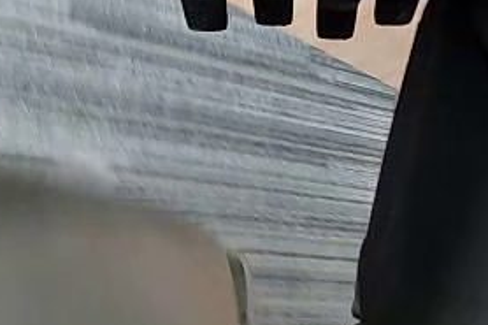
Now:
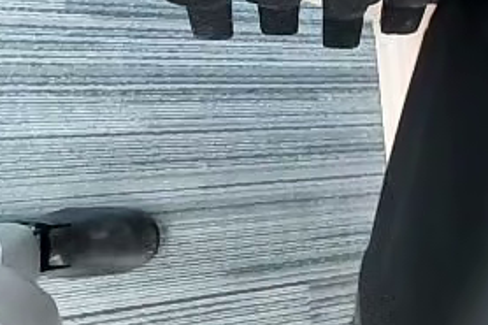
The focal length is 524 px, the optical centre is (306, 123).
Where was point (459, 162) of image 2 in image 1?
on the gripper
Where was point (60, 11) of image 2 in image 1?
[61, 18]
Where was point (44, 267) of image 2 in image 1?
out of view
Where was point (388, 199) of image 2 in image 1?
on the gripper
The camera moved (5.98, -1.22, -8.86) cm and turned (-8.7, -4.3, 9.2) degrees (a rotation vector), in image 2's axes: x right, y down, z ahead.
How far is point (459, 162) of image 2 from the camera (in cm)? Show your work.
Same point in image 1: it moves with the camera, so can't triangulate
Depth by eye ≈ 5.3 cm
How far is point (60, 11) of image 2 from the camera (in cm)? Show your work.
Same point in image 1: (61, 18)
Lens distortion: small
Without the rotation = (61, 18) rotated by (8.7, 4.3, -9.2) degrees = (80, -24)
Disparity in y = -24 - 11 = -35 px
Pixels from centre = -24 - 123 = -147 px
Depth = (focal length · move down - pixels from centre · move ahead) / disparity = (524 · (-1.22) - (-147) · (-8.86)) / (-35) = (-639.28 - 1302.42) / (-35) = -1941.7 / (-35) = 55.5 cm
